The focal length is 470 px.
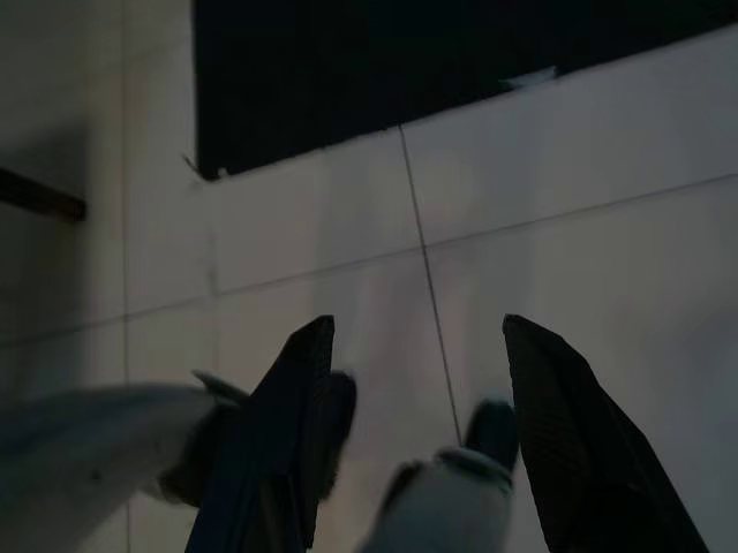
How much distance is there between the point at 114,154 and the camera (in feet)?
3.125

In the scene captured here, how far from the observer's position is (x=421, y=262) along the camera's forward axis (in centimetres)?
71.1

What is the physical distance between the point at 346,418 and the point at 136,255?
0.521 metres

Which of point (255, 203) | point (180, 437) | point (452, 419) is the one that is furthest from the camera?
point (255, 203)

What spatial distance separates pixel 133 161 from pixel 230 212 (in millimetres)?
268

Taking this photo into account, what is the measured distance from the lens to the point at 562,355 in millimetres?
89

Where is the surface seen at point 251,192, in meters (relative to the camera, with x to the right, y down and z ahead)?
(-0.210, -0.144, 0.836)

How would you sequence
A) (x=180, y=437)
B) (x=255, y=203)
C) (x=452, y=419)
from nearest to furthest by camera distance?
(x=180, y=437), (x=452, y=419), (x=255, y=203)

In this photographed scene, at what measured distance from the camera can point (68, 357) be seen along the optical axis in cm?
87.8

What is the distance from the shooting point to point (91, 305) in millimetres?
893

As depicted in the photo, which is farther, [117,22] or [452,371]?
[117,22]

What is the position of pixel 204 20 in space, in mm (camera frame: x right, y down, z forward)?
(-338, -520, 951)

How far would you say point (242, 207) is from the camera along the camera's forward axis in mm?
835

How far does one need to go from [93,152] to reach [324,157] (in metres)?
0.529

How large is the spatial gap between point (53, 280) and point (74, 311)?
0.298 feet

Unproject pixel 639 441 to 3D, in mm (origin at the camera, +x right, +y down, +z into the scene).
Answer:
(43, 27, 75)

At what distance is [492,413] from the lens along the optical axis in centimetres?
62.5

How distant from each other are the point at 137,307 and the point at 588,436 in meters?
0.914

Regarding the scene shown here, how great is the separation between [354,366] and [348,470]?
0.477 ft

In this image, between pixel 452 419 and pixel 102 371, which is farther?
pixel 102 371

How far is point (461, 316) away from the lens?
67.5cm

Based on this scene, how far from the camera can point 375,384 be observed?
0.693 meters
